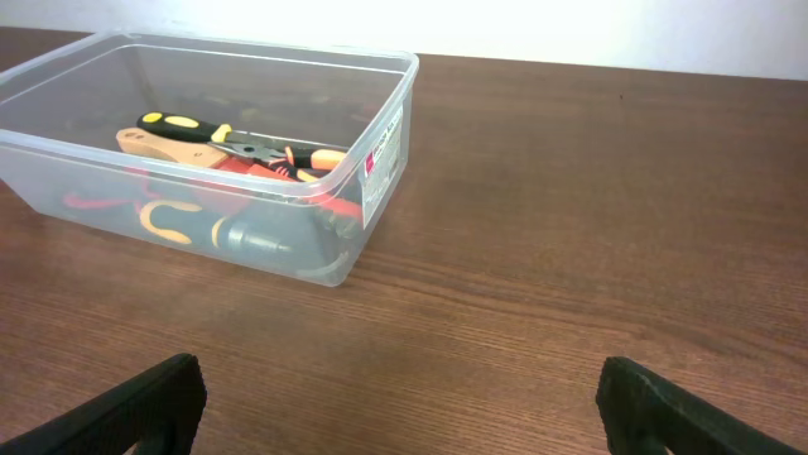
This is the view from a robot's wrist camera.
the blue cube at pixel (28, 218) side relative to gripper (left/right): Blue cube not visible
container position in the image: (253, 76)
